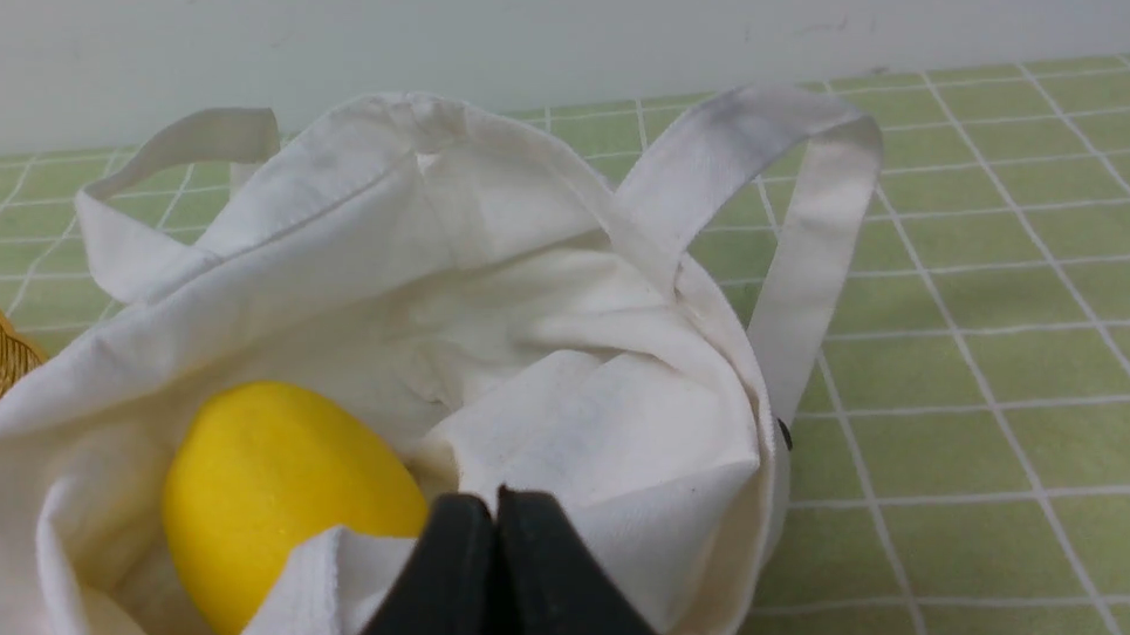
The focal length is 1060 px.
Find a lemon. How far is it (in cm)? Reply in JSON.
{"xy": [282, 471], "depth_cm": 27.4}
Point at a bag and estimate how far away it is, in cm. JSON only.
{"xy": [423, 274], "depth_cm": 35.8}
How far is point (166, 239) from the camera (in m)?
0.31
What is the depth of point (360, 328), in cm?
35.7
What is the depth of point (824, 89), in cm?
59.2
